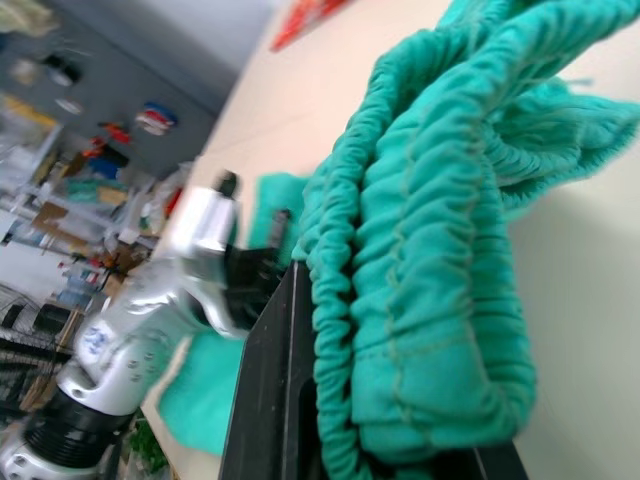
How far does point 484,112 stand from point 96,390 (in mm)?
302

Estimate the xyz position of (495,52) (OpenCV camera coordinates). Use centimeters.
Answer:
(2.8, -3.0, 6.2)

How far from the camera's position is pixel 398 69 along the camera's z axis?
0.073 metres

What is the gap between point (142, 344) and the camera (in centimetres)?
27.2

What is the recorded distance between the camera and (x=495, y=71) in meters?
0.061

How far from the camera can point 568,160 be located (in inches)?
3.93

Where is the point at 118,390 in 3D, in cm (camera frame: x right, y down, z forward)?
(-14.1, 10.8, 27.1)

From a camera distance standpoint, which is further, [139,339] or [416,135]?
[139,339]

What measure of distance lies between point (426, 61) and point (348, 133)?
0.064ft

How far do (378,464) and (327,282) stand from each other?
0.030 m

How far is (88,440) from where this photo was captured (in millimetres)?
274

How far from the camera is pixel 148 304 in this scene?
0.272 metres

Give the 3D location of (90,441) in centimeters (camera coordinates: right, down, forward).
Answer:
(-16.3, 14.6, 27.5)

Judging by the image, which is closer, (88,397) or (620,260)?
(620,260)

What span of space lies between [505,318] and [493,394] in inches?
0.49

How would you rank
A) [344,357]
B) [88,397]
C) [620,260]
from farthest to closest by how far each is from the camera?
1. [88,397]
2. [620,260]
3. [344,357]

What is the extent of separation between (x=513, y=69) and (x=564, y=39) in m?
0.012

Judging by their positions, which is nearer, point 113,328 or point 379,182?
point 379,182

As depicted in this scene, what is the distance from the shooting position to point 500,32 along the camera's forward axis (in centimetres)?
6.4

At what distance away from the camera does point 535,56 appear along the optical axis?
0.212ft

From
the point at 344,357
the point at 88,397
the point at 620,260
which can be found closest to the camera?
the point at 344,357

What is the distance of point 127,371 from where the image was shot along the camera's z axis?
0.270 meters

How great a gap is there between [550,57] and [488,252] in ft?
0.118
